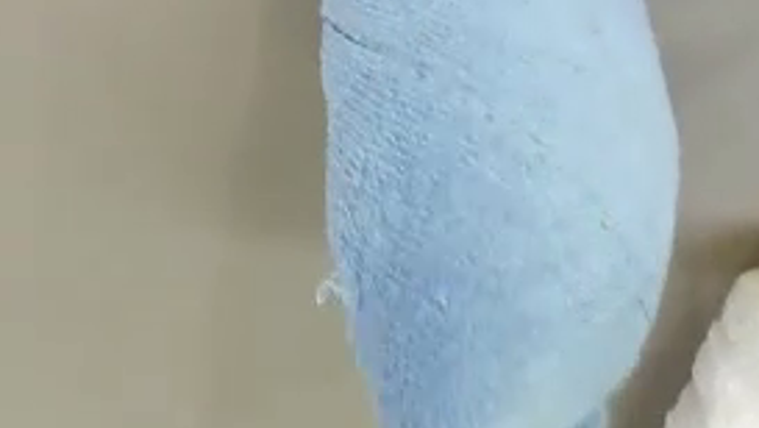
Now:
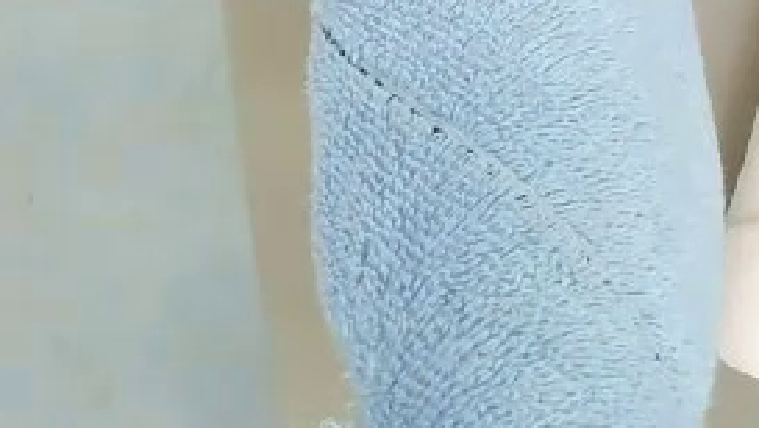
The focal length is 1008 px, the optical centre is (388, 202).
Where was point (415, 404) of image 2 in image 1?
moved
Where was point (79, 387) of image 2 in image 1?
out of view
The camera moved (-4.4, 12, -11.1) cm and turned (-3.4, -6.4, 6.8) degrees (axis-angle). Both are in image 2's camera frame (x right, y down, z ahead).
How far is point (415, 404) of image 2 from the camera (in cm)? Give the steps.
Same point in image 1: it moved, so can't triangulate
Depth ≈ 11.4 cm
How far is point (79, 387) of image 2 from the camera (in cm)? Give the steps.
Same point in image 1: out of view, so can't triangulate
Depth ≈ 167.8 cm
